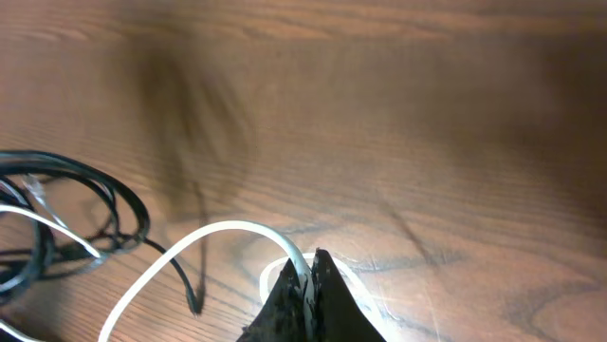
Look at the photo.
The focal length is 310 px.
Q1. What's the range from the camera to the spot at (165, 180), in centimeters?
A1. 33.6 centimeters

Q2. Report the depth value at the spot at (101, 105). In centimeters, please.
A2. 38.4 centimeters

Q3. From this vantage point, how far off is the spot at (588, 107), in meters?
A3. 0.224 meters

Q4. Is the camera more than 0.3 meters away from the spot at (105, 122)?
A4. yes

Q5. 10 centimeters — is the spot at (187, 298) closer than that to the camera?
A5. no

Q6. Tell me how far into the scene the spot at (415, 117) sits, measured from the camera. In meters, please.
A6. 0.262 meters

